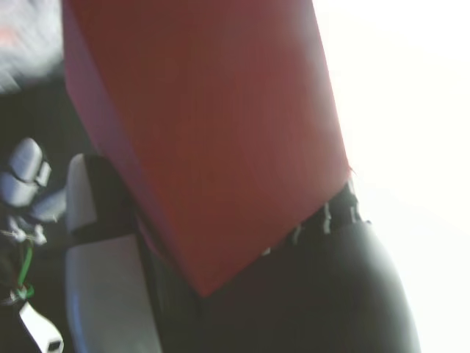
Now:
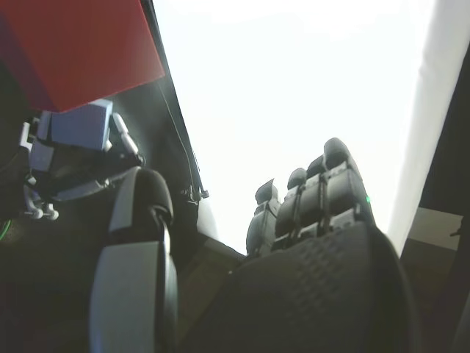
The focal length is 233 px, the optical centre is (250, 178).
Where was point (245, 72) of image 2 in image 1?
[335, 90]
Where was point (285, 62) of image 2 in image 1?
[393, 70]
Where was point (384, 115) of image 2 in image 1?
out of view
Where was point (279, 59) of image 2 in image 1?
[384, 68]
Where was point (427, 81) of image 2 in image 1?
out of view
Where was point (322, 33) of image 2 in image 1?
[456, 21]
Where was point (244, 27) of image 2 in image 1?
[334, 34]
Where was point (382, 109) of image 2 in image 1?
out of view
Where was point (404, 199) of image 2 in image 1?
out of view
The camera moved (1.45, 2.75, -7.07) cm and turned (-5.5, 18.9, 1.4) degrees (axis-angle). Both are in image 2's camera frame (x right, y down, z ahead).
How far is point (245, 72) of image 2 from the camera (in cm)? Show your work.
In image 1: (335, 90)
Lens distortion: small
Without the rotation = (335, 90) rotated by (5.5, -18.9, -1.4) degrees = (254, 68)
Parallax in x = 254 − 245 = 9 px, too small to triangulate
Depth by eye ≈ 37.5 cm
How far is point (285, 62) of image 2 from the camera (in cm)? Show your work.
In image 1: (393, 70)
Lens distortion: too large to triangulate
Depth by eye ≈ 33.5 cm
